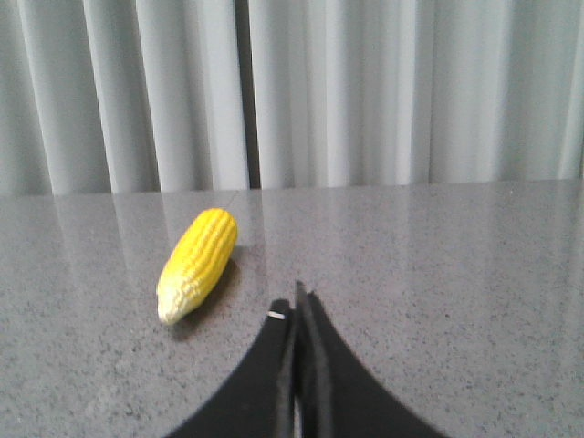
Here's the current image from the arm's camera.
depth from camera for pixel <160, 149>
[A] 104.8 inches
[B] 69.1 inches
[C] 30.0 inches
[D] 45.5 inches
C

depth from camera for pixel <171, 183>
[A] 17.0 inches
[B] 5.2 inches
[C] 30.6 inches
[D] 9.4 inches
C

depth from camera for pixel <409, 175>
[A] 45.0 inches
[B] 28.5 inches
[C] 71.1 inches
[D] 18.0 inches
B

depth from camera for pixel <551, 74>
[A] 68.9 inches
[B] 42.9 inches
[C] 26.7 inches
C

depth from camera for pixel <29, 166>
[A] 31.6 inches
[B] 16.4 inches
A

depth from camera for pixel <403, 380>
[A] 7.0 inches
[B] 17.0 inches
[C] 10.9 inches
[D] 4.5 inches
C

